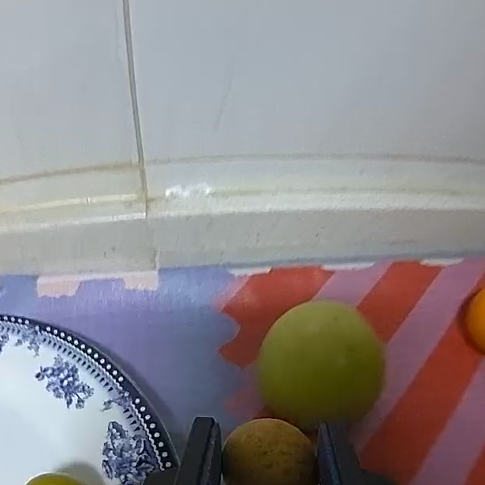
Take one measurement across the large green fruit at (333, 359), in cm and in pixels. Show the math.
Actual size ≈ 4.6 cm
Edge pixels: (259, 376), (383, 349)
Size in pixels = √((383 - 259)² + (376 - 349)²) = 127 px
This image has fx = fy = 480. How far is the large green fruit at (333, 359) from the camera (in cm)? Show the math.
Distance = focal length · actual size / size in pixels = 480 · 4.6 / 127 = 17.4 cm
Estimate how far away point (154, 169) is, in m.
0.21
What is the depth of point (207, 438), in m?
0.11
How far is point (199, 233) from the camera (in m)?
0.22
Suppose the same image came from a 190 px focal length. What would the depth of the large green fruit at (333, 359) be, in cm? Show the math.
Distance = focal length · actual size / size in pixels = 190 · 4.6 / 127 = 6.9 cm
